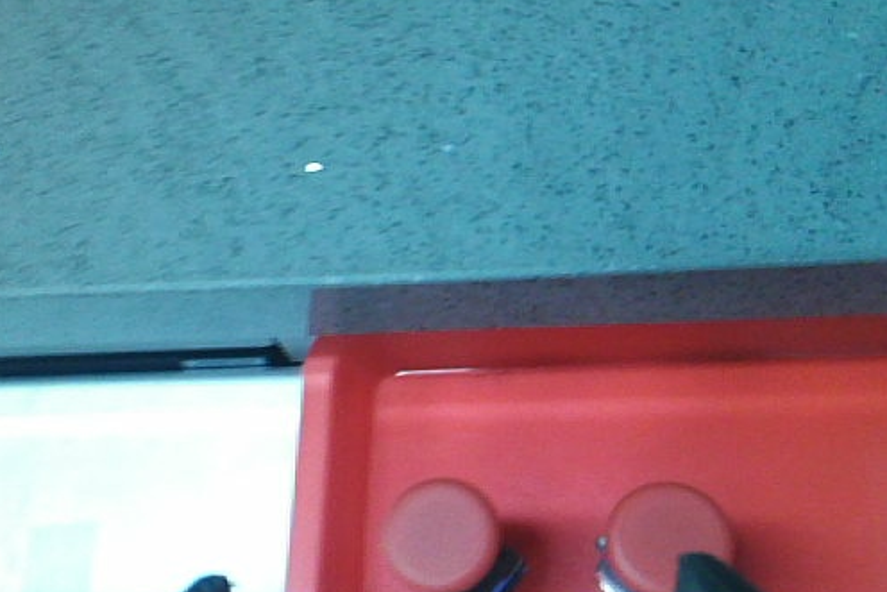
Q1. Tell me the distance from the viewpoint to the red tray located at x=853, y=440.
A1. About 34.4 cm

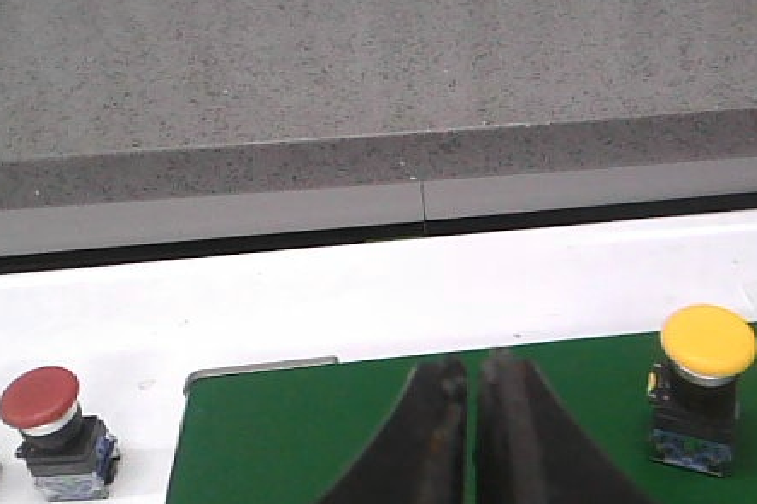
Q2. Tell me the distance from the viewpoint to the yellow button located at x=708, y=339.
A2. About 36.1 cm

